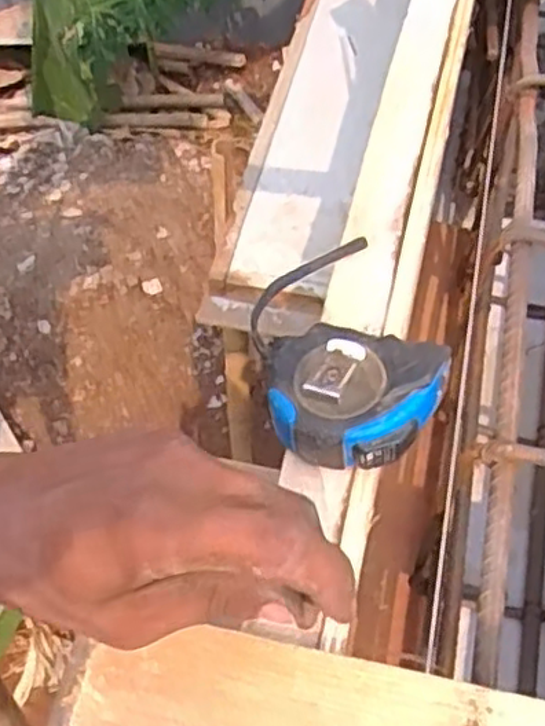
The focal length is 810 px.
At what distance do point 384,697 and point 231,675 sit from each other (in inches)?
2.45

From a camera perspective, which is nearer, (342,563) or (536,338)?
(342,563)

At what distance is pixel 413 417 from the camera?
14.68 inches

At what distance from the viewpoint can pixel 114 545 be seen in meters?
0.236

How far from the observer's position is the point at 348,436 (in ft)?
1.205

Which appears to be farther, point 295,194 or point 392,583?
point 295,194

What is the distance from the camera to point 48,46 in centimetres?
234.2

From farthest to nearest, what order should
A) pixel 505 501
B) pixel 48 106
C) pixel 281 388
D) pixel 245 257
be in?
pixel 48 106 > pixel 245 257 > pixel 505 501 > pixel 281 388

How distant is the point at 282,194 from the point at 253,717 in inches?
58.88

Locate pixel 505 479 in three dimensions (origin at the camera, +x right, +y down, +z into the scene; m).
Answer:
(0.124, 0.062, 0.431)

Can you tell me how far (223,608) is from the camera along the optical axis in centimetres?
26.4

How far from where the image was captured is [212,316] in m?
1.720

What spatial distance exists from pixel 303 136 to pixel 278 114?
77mm

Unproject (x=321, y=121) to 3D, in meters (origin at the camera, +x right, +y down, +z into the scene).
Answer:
(0.117, -0.578, 1.973)

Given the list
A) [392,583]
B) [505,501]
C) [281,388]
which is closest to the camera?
[281,388]

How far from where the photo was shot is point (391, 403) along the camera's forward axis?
1.210 ft

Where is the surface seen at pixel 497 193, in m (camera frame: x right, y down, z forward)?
(0.182, -0.137, 0.664)

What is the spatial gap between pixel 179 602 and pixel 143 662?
9.1cm

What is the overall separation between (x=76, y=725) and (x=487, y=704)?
162mm

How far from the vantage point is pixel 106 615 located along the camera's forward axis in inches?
10.05

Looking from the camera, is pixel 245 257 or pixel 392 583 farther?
pixel 245 257

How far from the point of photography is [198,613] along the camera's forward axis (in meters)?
0.263

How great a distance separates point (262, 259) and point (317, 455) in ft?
4.355
